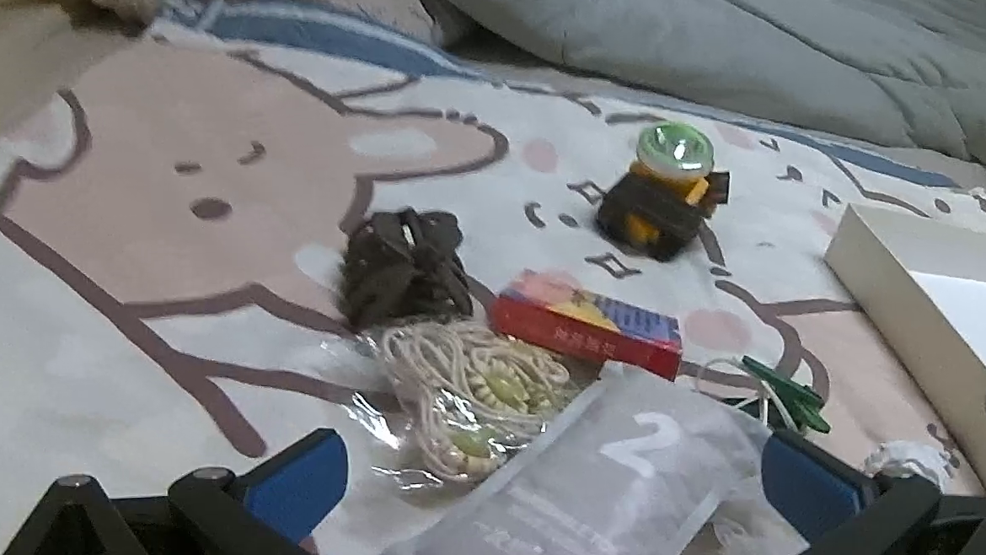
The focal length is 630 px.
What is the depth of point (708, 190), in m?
0.427
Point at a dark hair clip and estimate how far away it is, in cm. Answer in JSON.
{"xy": [404, 263], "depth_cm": 28.7}
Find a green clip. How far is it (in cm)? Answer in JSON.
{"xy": [788, 393], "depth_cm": 29.3}
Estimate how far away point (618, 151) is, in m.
0.521
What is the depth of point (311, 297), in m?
0.296
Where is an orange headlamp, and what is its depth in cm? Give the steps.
Position in the image: (664, 192)
Edge pixels: (633, 251), (703, 134)
Size in the image = √((703 − 633)² + (251 − 134)²) = 136 px
True size ≈ 9.3 cm
Depth = focal length × true size ÷ size in the image = 630 × 9.3 ÷ 136 = 43.1 cm
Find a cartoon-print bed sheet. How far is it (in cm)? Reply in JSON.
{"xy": [133, 196], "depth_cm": 30.1}
